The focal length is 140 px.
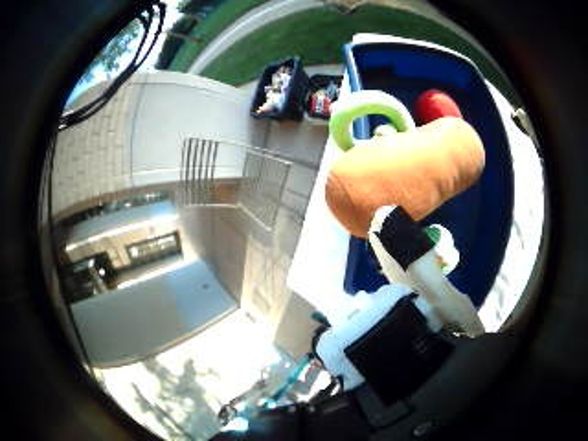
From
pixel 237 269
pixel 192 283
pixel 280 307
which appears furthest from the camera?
pixel 192 283

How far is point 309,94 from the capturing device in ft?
2.502

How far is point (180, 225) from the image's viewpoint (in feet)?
10.318

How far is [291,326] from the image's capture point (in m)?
1.824

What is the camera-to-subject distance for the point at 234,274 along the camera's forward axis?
8.167 ft

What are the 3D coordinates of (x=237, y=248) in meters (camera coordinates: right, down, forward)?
(-0.894, 0.517, 2.146)

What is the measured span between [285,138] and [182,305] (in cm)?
380.6

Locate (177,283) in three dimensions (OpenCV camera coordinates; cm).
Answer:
(-284.3, 164.1, 256.9)

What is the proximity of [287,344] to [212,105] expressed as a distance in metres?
3.550

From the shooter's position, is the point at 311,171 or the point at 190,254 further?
the point at 190,254

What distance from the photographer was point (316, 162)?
108.5 cm

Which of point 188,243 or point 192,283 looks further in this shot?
point 188,243

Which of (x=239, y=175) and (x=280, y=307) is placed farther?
(x=280, y=307)

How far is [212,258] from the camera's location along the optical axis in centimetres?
309.6

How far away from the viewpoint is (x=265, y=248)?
5.633 ft

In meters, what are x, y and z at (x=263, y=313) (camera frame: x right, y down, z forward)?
(-0.534, 1.748, 2.193)

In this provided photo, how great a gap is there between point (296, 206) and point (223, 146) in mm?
852

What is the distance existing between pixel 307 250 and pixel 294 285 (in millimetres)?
135

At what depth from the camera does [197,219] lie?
115.97 inches

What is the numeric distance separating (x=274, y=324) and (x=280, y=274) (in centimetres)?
126.0

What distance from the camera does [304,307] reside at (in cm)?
156.5

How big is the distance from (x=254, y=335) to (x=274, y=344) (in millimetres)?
481

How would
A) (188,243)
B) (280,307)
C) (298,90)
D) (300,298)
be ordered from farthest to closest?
1. (188,243)
2. (280,307)
3. (300,298)
4. (298,90)
